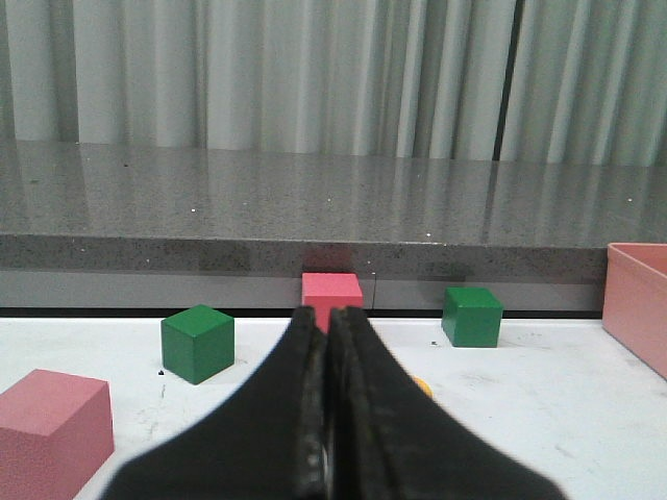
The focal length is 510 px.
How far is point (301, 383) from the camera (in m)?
0.08
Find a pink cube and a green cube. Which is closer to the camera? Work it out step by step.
Pink cube: pixel (325, 291), depth ≈ 52.3 cm
Green cube: pixel (198, 335), depth ≈ 45.2 cm
Comparison: 45.2 < 52.3
Answer: green cube
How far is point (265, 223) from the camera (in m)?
0.62
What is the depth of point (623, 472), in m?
0.39
